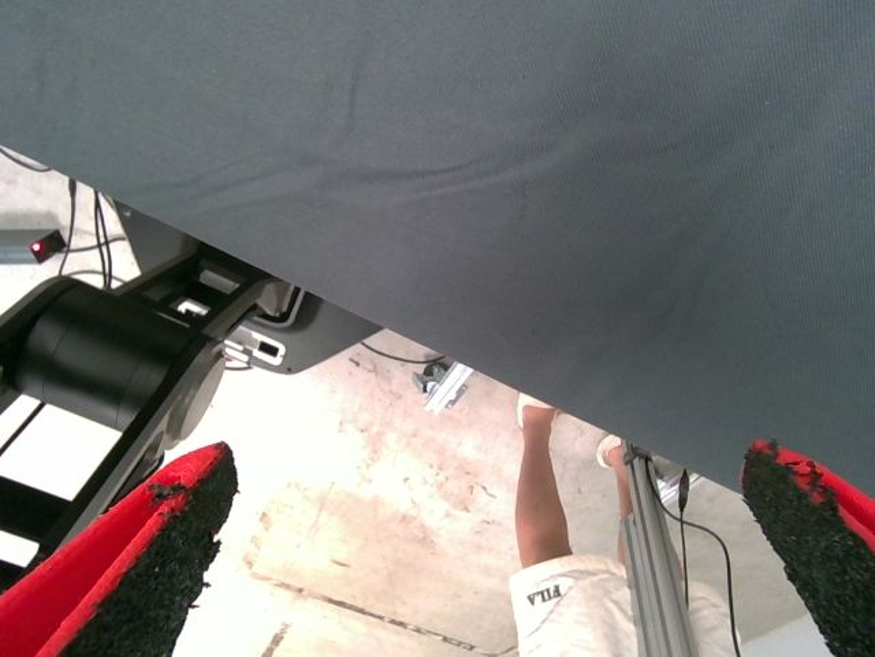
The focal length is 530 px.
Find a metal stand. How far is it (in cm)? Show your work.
Position in the image: (651, 557)
Opposite edges: (626, 557), (673, 547)
Apparent size = √((673 − 626)² + (557 − 547)²) = 48 px
Real size ≈ 8.3 cm
Distance = focal length × real size / apparent size = 530 × 8.3 / 48 = 91.6 cm
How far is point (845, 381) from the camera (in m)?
0.248
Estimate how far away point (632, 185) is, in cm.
21.1
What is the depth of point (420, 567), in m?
2.018
